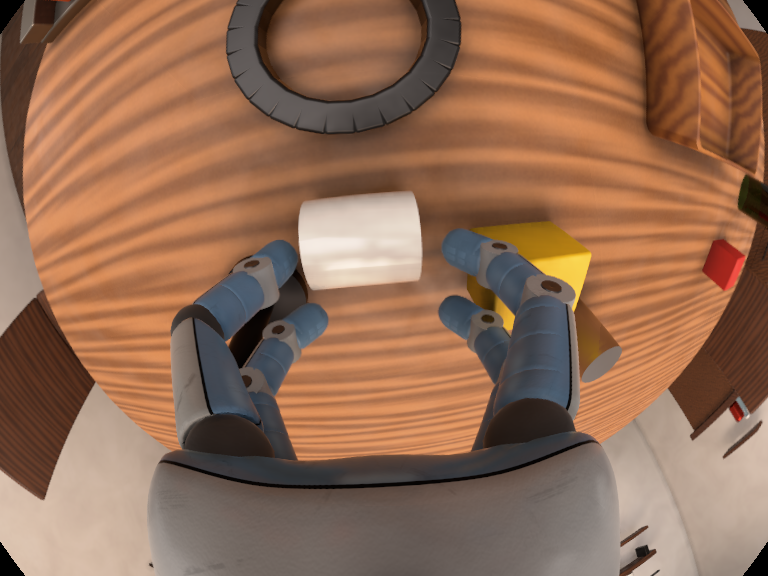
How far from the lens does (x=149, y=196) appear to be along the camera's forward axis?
12.3 centimetres

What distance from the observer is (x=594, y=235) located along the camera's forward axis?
16.3 centimetres

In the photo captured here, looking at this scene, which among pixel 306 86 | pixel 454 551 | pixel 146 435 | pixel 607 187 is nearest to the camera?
pixel 454 551

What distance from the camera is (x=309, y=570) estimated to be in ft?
0.057

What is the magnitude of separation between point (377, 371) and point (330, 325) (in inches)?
2.47

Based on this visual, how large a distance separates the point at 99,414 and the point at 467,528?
2.339m

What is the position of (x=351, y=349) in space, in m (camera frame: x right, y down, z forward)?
(-0.025, 0.047, 0.205)

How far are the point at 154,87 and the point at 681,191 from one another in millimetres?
410

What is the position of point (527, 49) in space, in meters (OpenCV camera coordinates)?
(0.077, -0.127, 0.095)

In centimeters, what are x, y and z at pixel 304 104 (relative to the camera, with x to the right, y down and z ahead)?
(-3.4, -7.9, 9.8)

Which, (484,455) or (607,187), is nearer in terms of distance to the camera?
(484,455)

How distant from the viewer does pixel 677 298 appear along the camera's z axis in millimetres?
222

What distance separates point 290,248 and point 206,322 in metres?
0.056

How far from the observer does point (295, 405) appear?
0.248 meters

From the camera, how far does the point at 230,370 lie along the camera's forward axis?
2.24 inches

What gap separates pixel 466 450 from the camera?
35.6 cm

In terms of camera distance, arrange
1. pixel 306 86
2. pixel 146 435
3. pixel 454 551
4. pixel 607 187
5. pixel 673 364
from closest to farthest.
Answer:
pixel 454 551 → pixel 306 86 → pixel 607 187 → pixel 673 364 → pixel 146 435

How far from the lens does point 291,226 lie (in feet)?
0.482

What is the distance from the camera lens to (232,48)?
7.7 centimetres

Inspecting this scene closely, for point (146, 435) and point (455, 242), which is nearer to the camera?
point (455, 242)

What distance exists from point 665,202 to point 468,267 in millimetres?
227

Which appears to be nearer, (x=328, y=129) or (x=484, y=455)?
(x=484, y=455)

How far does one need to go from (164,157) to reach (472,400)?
0.331 m
